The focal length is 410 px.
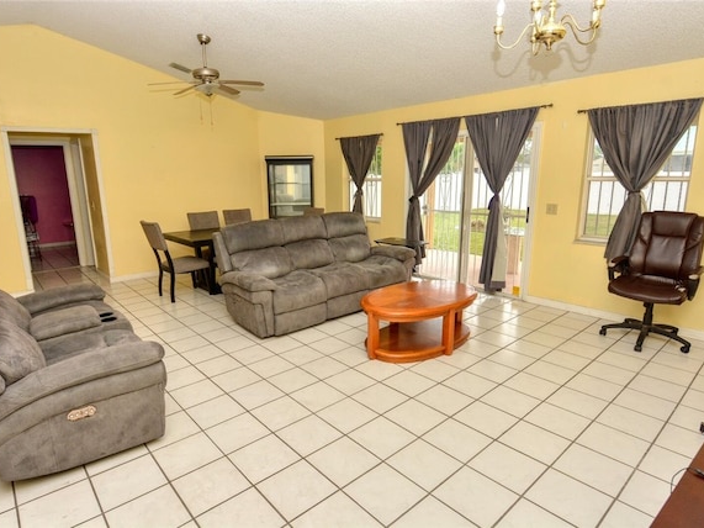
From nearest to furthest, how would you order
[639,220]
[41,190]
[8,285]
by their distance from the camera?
[639,220] < [8,285] < [41,190]

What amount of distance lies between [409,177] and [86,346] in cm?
475

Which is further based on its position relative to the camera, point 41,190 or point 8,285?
point 41,190

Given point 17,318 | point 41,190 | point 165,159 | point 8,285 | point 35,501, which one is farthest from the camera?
point 41,190

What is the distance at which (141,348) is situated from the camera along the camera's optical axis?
88.2 inches

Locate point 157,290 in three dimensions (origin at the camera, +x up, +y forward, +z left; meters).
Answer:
(-0.37, 5.58, 2.71)

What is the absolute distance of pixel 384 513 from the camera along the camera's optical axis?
1.93 m

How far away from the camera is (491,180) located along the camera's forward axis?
16.7ft

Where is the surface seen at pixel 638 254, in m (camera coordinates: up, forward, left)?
(0.09, 4.00, -2.72)

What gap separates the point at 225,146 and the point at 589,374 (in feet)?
19.7

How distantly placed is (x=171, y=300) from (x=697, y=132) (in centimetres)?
574

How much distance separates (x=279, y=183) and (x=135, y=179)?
7.93ft

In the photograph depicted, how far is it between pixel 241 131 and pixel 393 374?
529cm

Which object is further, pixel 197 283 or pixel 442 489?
pixel 197 283

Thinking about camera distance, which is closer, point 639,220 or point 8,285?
point 639,220

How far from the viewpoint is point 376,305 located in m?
3.50

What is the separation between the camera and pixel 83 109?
17.7 ft

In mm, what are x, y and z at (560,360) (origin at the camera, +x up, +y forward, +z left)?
(-819, 3531, -1757)

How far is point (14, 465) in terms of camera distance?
6.34 ft

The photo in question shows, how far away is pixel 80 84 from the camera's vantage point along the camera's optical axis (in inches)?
209

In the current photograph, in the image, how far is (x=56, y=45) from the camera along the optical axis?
5.04 metres

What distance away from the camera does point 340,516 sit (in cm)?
192

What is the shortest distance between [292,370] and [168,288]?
3.17m
